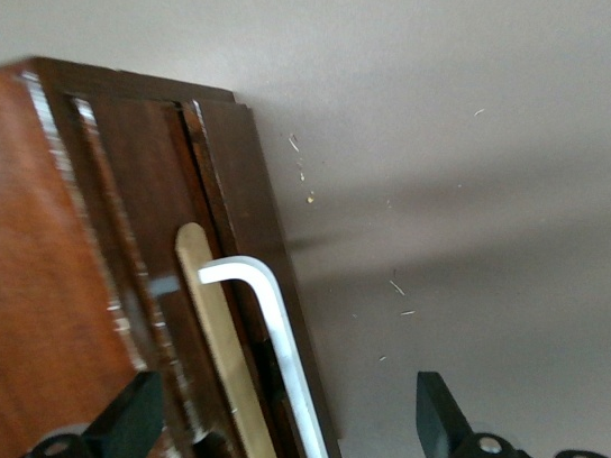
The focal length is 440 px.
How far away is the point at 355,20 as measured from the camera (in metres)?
0.308

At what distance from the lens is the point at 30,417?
166 mm

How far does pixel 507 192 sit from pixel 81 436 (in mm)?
310

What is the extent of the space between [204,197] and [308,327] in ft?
0.611

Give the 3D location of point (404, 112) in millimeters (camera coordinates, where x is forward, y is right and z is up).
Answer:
(321, 74, 87)

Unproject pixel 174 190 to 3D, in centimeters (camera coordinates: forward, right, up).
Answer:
(19.4, -5.8, 1.7)

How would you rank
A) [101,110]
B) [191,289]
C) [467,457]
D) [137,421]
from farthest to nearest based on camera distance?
[191,289] > [101,110] > [137,421] > [467,457]

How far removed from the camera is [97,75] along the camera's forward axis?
6.26 inches

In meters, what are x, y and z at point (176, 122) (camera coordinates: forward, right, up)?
(0.214, -0.063, 0.052)

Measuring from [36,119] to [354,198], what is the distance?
240mm

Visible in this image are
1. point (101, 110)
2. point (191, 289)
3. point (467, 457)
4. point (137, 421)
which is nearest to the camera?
point (467, 457)

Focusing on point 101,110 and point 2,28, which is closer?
point 101,110

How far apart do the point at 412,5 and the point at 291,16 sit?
0.286ft

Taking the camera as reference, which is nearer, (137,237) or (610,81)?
(137,237)

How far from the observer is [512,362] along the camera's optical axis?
1.186 feet

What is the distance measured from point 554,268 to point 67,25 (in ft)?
1.391

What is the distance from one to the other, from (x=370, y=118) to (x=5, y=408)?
271 mm

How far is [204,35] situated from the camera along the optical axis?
32.4 centimetres

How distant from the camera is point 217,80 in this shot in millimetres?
332

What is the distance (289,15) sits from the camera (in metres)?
0.313

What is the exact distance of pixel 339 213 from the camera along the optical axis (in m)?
0.347

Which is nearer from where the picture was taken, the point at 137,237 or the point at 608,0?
the point at 137,237

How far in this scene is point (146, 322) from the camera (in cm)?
15.9
